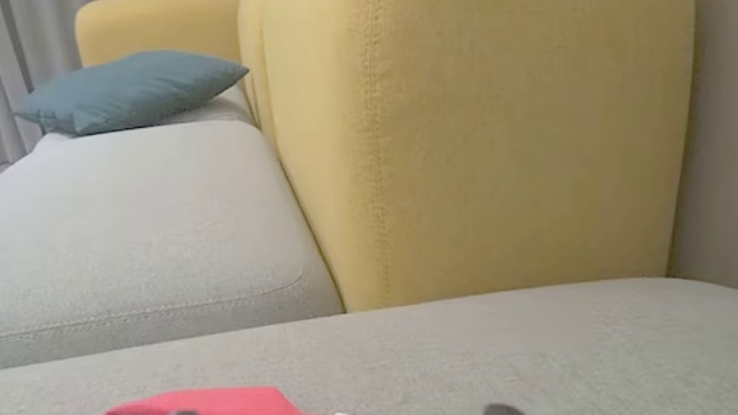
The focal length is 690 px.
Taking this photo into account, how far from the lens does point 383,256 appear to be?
0.640 meters

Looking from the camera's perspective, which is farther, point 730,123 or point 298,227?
point 298,227

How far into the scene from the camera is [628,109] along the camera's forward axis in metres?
0.625

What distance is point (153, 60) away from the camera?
1896mm

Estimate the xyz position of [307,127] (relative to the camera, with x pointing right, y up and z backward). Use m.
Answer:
(-0.075, 0.092, -0.869)

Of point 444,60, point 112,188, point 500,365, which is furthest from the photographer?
point 112,188

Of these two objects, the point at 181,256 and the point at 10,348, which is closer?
the point at 10,348

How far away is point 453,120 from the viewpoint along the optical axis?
0.598 meters

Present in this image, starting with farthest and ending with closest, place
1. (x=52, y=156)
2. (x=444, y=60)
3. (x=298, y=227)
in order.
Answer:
(x=52, y=156) → (x=298, y=227) → (x=444, y=60)

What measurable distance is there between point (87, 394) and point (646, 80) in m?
0.510

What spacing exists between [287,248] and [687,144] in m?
0.407

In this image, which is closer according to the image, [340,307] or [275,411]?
[275,411]

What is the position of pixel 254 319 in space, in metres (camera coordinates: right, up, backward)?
(-0.113, -0.108, -0.666)

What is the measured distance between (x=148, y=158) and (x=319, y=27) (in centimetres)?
64.3

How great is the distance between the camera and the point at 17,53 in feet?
11.543

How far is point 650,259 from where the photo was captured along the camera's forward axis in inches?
26.60

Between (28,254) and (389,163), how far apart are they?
1.383 feet

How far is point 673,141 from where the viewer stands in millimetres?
649

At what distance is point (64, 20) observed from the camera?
355.3cm

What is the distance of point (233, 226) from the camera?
32.24 inches

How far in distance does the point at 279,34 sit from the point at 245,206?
41.1cm

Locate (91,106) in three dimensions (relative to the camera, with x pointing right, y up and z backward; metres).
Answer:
(-0.648, 0.231, -1.664)

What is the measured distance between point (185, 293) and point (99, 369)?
227 mm
